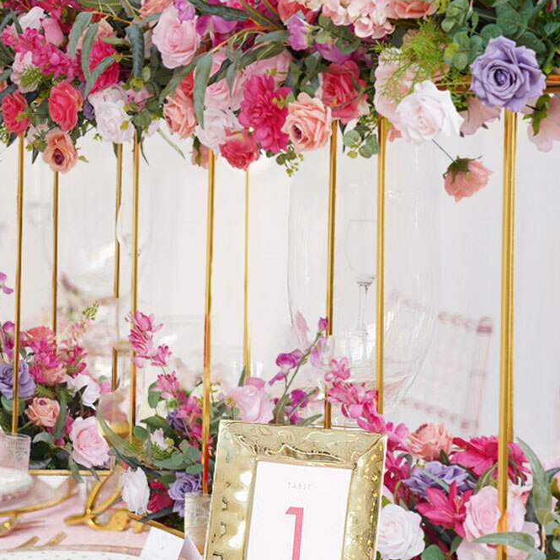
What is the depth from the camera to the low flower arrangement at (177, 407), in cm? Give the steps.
Opposite edges: (99, 418), (321, 417)
Real size across the view ≈ 30.1 cm
Size in pixels = √((321 − 99)² + (418 − 417)²) = 222 px
Focal length ≈ 1330 px
Distance from the camera = focal length × real size / size in pixels = 1330 × 30.1 / 222 = 180.3 cm
